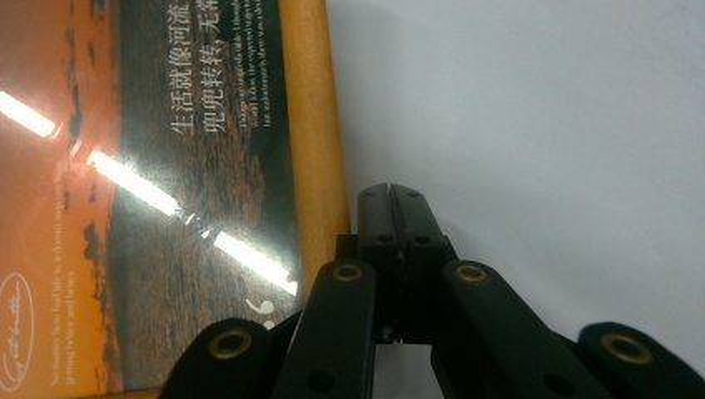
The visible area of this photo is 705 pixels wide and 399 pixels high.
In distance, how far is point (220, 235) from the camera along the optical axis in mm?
103

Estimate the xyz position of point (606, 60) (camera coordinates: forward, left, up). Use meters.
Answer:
(0.162, -0.115, 0.063)

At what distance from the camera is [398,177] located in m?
0.139

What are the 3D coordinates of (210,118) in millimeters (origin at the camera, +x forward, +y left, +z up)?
(117, 46, 26)

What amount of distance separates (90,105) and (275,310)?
4.14 inches

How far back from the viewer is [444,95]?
6.08 inches

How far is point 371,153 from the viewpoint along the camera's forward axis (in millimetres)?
143

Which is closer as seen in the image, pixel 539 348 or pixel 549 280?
pixel 539 348

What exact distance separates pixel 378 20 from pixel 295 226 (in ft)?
0.389

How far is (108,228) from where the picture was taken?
10.4 centimetres

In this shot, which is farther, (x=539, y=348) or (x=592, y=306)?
(x=592, y=306)

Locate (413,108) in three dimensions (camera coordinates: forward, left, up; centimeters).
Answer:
(15.2, -2.6, 3.8)

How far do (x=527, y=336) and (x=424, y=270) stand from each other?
0.026 meters

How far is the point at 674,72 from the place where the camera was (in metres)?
0.159

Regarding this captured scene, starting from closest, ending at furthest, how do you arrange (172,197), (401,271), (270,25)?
(401,271)
(172,197)
(270,25)

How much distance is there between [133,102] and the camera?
12.0 centimetres

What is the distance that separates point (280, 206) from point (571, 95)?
13.4 centimetres

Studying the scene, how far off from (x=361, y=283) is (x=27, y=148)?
0.134 meters

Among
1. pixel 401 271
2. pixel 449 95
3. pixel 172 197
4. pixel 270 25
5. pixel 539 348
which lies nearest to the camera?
pixel 539 348

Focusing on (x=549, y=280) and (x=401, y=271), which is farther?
(x=549, y=280)

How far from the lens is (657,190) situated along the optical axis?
137 mm

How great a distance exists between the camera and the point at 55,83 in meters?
0.125

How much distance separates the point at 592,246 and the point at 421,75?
0.095 m
